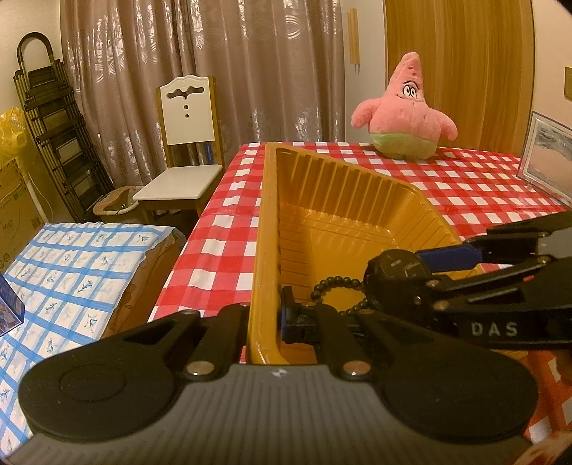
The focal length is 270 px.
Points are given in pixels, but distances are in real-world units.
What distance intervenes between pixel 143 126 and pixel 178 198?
0.713m

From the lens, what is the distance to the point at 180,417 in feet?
0.130

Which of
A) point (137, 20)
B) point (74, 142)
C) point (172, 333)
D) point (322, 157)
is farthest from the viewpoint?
point (74, 142)

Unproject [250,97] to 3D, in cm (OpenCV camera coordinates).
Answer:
(-15.9, -71.3, 135.3)

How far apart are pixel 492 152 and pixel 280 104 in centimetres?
112.8

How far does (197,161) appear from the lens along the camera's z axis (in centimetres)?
155.7

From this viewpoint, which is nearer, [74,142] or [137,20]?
[137,20]

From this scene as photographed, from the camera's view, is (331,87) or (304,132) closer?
(331,87)

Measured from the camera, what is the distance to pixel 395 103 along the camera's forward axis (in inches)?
18.51

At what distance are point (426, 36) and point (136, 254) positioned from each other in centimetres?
101.4

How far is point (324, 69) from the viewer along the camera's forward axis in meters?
1.236

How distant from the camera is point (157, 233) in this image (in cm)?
83.7

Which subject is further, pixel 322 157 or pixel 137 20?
pixel 137 20

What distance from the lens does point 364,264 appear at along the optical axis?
10.66 inches

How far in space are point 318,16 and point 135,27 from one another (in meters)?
1.075

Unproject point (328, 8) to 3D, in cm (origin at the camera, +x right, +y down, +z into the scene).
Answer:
(25.5, -112.4, 101.5)

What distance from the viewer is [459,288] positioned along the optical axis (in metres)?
0.100

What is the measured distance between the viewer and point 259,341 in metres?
0.097

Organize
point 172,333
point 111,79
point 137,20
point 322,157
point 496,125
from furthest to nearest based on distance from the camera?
point 111,79 > point 137,20 > point 496,125 > point 322,157 > point 172,333

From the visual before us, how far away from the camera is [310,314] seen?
10.6cm

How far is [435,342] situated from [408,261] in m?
0.115

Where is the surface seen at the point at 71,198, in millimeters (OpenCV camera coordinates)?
(-1413, -190, 1410)

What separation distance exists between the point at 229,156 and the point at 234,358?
1.572 m
